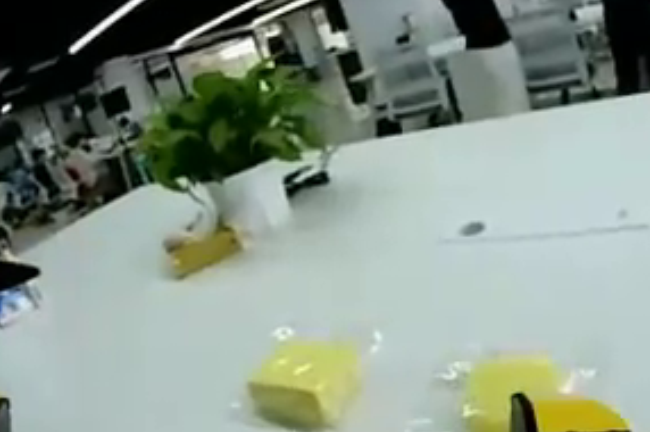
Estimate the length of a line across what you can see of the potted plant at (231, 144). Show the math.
True size ~ 30.1 cm
Opposite edges: (202, 202), (272, 63)
Size in pixels = sqrt((272 - 202)**2 + (202 - 63)**2) = 156 px
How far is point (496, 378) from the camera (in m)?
0.299
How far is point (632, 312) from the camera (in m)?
0.325
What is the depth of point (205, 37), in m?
5.442
